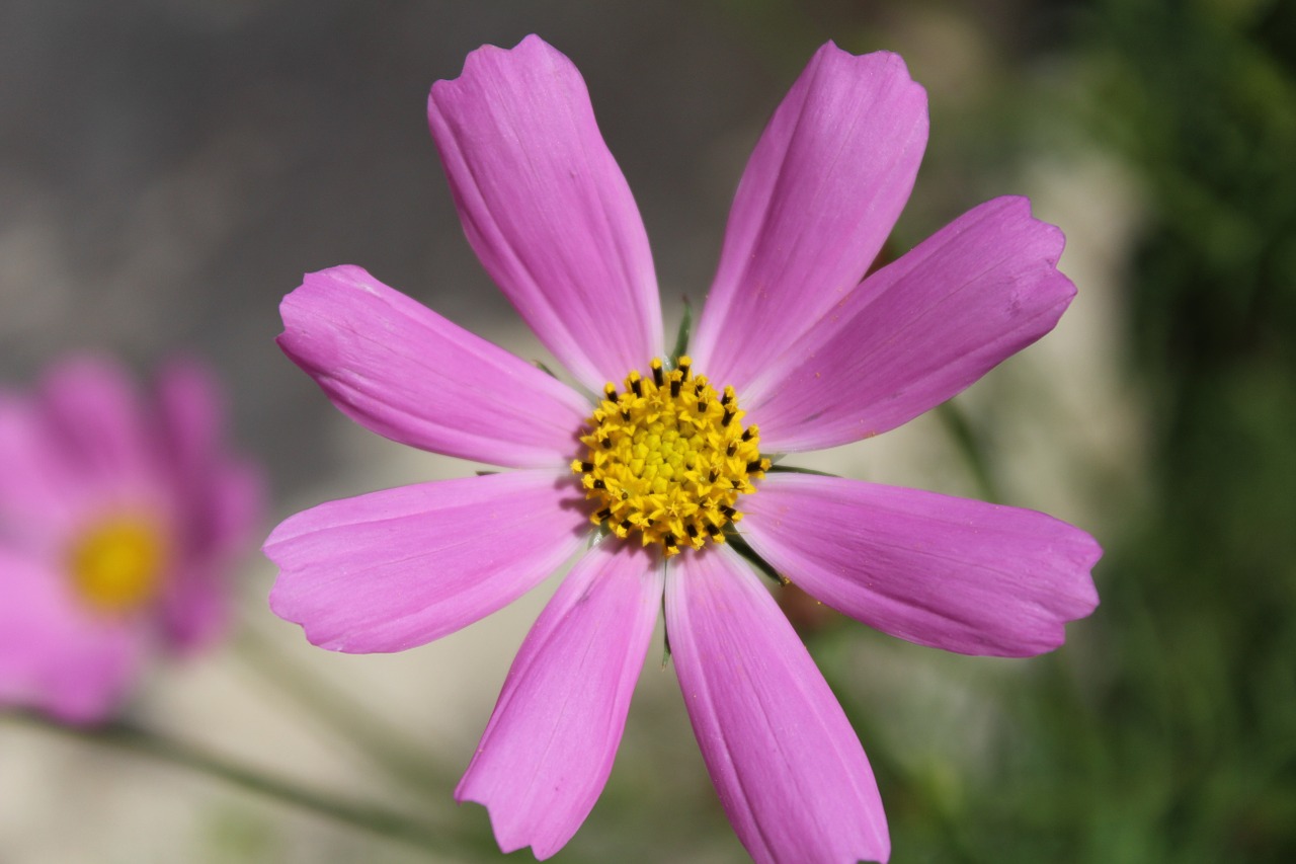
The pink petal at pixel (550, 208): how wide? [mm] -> 14 mm.
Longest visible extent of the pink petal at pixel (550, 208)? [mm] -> 29 mm.
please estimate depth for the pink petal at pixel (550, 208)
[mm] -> 142 mm.
